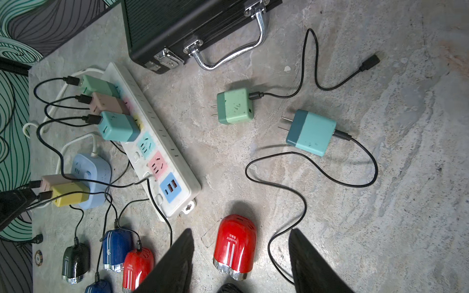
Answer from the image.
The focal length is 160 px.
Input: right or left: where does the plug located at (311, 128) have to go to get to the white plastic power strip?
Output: left
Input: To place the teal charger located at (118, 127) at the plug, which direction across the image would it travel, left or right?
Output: right
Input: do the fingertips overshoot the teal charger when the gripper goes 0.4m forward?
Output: Yep.
